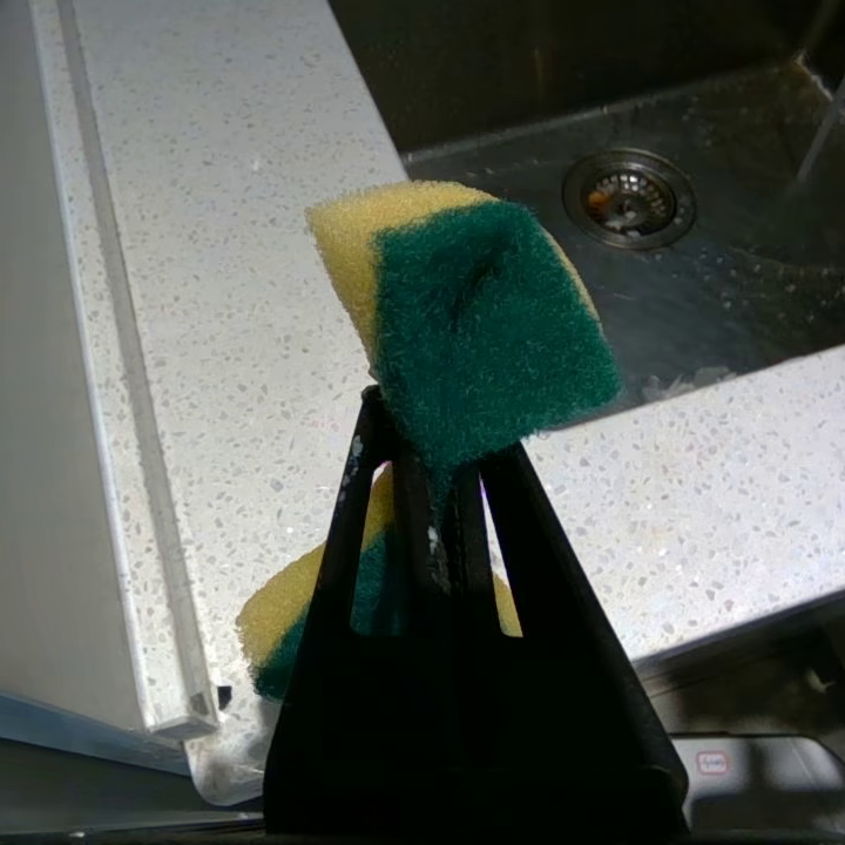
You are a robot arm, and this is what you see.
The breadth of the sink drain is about 11.8cm.
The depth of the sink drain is 69.5cm.
